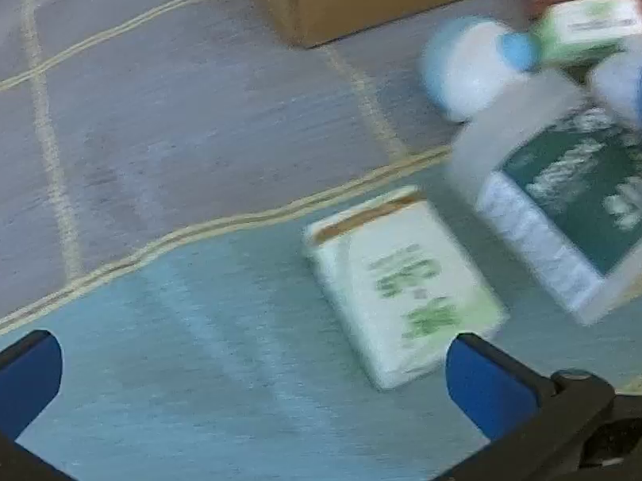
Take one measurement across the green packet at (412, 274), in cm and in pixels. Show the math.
Physical size ≈ 5.0 cm
Edges: (337, 316), (464, 246)
Size in pixels = √((464 − 337)² + (316 − 246)²) = 145 px
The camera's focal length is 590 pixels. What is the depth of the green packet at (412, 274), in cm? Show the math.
Distance = focal length × physical size ÷ size in pixels = 590 × 5.0 ÷ 145 = 20.3 cm
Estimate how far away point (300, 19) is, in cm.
26.5
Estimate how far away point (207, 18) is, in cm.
30.1
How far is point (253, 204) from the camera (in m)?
0.233
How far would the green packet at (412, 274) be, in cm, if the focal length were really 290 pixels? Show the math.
Distance = focal length × physical size ÷ size in pixels = 290 × 5.0 ÷ 145 = 10.0 cm
